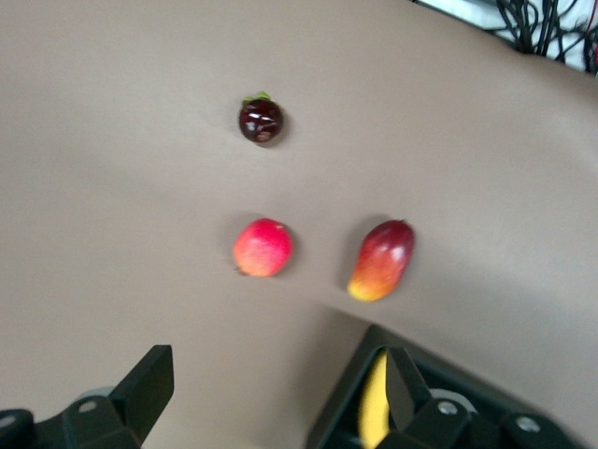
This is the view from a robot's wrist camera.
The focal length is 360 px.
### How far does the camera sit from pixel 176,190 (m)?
0.538

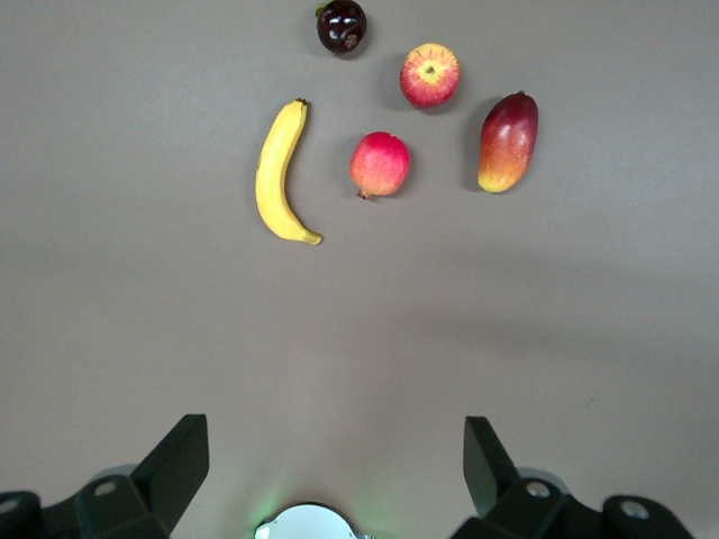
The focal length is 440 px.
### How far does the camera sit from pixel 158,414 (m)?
0.701

